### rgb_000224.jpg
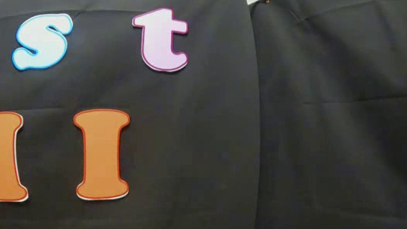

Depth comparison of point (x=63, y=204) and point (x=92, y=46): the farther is point (x=92, y=46).
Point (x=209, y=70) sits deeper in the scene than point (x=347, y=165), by 24.8 cm.
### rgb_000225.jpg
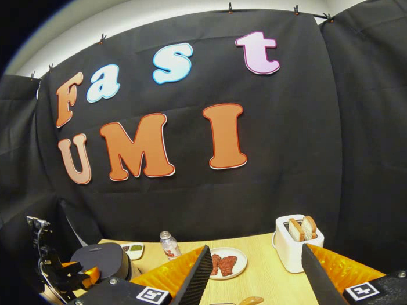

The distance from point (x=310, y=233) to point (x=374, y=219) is 39.7 cm.
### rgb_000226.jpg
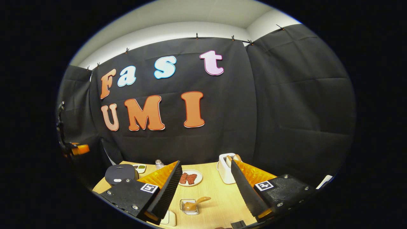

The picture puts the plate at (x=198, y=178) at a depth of 58.3 cm.
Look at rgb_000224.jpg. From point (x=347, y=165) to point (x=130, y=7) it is 89.6 cm.
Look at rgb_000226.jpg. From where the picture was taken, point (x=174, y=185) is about 9.1 cm away.
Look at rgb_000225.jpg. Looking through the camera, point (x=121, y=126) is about 81.5 cm away.
